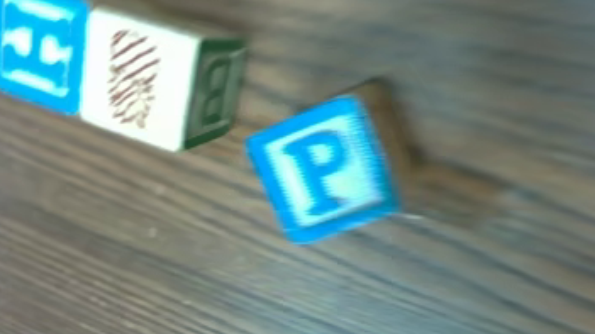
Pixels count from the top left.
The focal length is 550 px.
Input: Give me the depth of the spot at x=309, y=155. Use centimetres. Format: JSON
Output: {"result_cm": 13.1}
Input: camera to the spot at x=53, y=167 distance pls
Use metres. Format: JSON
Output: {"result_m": 0.198}
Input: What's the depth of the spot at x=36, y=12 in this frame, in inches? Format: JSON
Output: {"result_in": 5.8}
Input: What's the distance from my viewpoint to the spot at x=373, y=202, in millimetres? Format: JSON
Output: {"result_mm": 128}
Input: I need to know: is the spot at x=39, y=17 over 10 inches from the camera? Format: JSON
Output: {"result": false}
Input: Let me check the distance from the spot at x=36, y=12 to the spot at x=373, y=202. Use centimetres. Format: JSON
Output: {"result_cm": 9.9}
